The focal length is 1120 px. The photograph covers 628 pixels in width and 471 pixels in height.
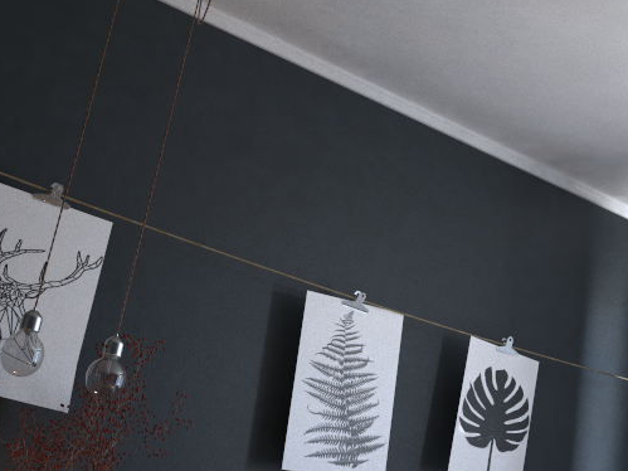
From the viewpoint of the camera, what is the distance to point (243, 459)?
160 inches

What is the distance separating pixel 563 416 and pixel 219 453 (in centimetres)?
175

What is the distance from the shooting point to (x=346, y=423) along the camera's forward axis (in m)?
4.22

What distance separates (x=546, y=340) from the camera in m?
5.00

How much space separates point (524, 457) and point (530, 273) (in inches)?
32.6

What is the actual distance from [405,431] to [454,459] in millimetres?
224

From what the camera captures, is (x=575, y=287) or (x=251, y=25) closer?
(x=251, y=25)

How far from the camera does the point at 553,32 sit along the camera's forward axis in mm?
3892

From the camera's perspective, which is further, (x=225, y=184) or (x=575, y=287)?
(x=575, y=287)

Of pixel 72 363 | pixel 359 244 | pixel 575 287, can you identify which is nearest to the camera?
pixel 72 363

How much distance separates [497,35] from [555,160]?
1179 mm

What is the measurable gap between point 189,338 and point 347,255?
2.56ft

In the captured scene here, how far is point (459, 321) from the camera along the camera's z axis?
4727mm

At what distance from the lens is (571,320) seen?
5.11 m

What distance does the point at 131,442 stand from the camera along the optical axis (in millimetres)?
3834

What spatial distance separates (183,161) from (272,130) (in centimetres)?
42

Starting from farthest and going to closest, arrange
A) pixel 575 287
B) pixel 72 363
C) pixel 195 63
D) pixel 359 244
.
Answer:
1. pixel 575 287
2. pixel 359 244
3. pixel 195 63
4. pixel 72 363

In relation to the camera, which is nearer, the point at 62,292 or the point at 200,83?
the point at 62,292

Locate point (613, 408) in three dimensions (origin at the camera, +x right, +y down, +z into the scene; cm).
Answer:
(140, 81, 519)

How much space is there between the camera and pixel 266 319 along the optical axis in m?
4.20

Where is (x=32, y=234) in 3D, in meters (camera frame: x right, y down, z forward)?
(-0.90, 0.00, 3.64)

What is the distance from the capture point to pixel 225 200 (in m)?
4.17

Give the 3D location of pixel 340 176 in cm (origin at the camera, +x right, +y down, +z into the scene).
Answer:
(11, -24, 448)
